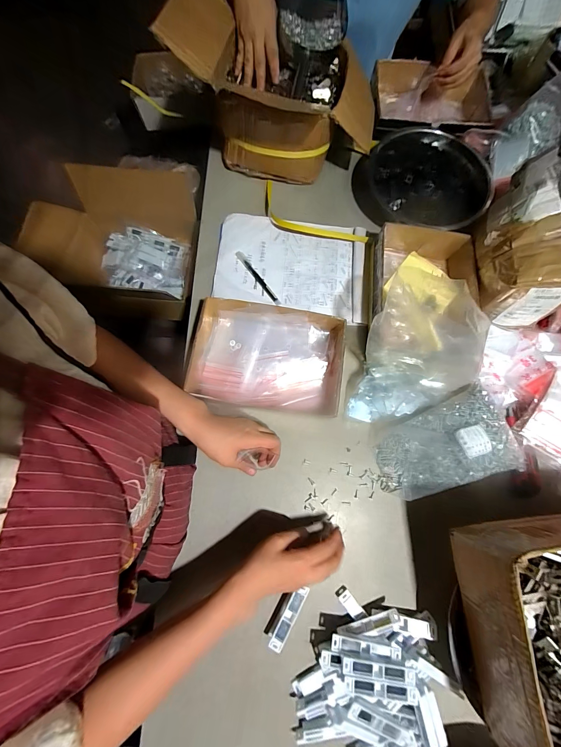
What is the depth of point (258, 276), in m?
0.594
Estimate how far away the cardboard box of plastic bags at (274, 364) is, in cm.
53.3
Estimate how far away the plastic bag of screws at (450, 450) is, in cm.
49.8
